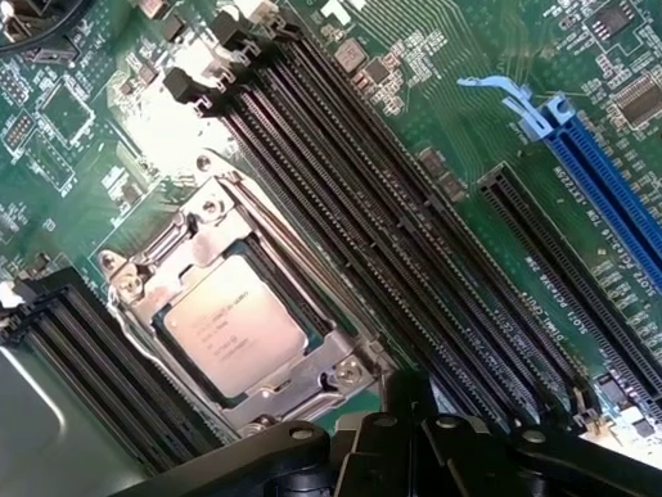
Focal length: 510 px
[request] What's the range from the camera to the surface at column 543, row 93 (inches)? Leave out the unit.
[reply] 5.1
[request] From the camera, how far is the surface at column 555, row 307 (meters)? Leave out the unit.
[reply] 0.142
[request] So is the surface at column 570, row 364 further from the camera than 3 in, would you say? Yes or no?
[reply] yes
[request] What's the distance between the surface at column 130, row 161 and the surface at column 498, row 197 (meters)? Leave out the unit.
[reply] 0.120
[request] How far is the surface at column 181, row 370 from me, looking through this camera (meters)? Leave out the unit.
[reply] 0.185
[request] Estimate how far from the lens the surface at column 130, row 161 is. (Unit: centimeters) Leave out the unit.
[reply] 17.4
